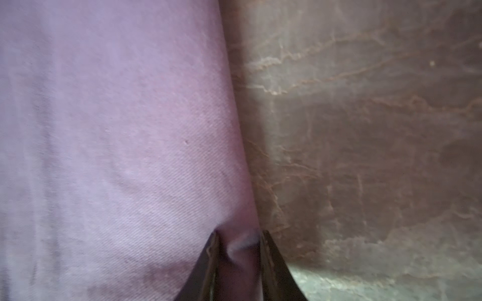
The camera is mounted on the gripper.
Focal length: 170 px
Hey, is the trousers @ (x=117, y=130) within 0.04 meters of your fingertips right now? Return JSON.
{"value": false}
